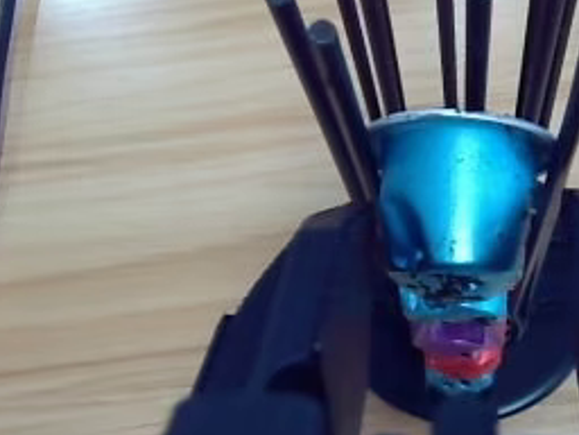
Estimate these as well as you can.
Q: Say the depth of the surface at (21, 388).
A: 296 millimetres
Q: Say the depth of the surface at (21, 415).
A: 292 millimetres
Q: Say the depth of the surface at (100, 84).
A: 342 millimetres
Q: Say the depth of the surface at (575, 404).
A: 240 millimetres
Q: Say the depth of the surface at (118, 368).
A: 289 millimetres
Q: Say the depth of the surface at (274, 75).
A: 324 millimetres
